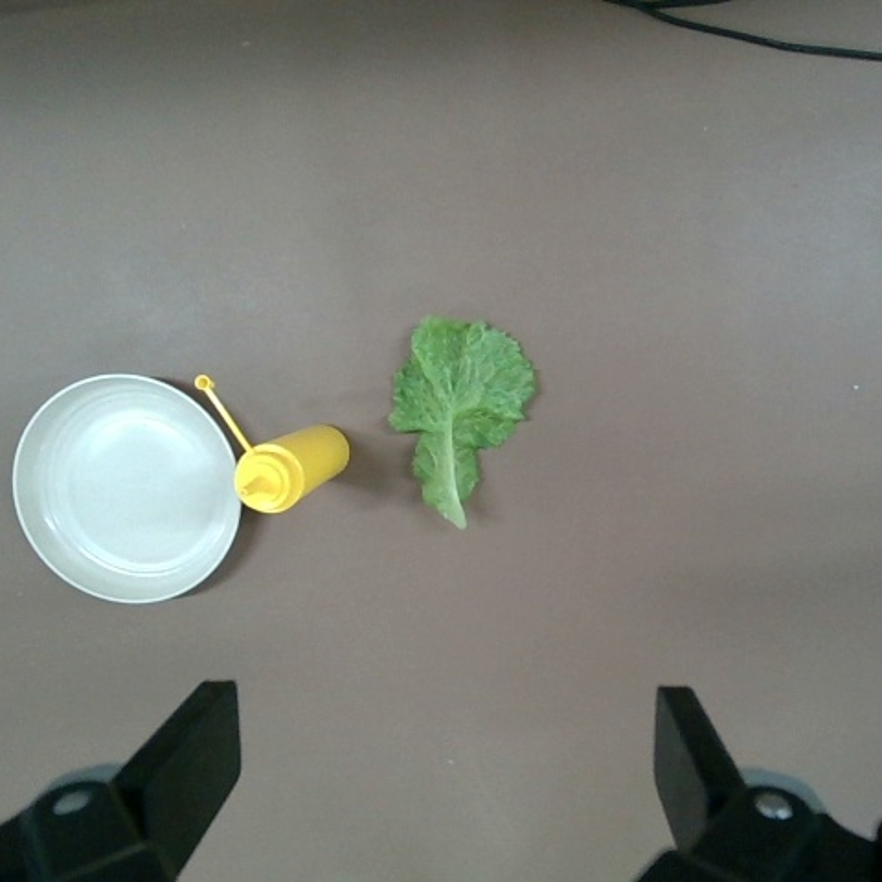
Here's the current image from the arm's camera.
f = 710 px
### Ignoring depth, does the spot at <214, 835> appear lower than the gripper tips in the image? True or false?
True.

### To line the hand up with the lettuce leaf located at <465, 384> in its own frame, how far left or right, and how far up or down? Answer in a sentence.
To center the lettuce leaf located at <465, 384> on the tool axis, the gripper moves 0.014 meters to the left and 0.059 meters up.

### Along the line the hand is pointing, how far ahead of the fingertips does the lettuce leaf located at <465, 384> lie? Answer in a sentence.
The remaining forward travel before the fingers are even with the lettuce leaf located at <465, 384> is 0.435 meters.

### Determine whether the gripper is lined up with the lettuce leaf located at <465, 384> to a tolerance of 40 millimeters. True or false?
false

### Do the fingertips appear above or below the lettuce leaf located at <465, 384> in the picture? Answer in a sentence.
The fingertips appear below the lettuce leaf located at <465, 384> in the picture.

